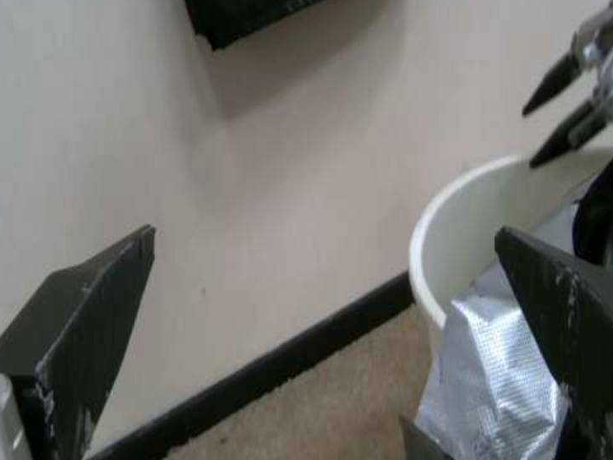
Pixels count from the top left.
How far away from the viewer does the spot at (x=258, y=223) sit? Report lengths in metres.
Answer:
0.570 m.
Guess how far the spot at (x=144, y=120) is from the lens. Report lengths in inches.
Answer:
18.6 in.
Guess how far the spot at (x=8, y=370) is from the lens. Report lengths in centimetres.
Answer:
6.9 cm.
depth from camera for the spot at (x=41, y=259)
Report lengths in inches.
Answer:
18.4 in.
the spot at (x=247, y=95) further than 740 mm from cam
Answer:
No.
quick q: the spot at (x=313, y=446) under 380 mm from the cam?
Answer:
No.
